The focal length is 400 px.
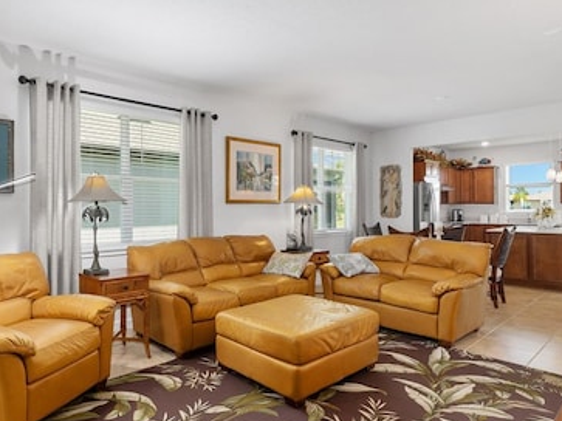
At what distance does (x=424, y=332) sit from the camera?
394 cm

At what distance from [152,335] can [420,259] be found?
9.66 ft

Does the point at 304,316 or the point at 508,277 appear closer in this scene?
the point at 304,316

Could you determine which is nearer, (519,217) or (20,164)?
(20,164)

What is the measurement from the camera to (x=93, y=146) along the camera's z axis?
3663mm

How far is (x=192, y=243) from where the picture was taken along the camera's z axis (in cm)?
406

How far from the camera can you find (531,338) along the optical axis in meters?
4.22

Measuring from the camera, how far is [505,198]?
9.46 m

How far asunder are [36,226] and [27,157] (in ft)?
2.04

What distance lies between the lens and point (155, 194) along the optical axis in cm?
421

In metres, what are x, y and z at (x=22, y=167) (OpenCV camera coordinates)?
(-2.26, -0.37, 3.14)

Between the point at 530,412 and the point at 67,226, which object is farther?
the point at 67,226

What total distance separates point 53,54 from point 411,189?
5907mm

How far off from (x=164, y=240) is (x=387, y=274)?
251 centimetres

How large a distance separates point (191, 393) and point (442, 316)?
2.32 m

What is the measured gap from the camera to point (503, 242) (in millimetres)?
5481

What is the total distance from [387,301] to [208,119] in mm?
2727

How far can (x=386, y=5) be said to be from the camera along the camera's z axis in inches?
116

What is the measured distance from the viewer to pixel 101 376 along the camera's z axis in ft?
8.26

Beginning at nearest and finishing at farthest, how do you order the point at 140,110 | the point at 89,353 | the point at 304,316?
the point at 89,353, the point at 304,316, the point at 140,110

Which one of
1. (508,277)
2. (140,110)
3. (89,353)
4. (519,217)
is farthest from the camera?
(519,217)

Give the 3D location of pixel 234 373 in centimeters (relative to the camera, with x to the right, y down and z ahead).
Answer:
(-37, 121, 299)

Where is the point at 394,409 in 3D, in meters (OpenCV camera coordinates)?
(0.65, 1.20, 2.64)
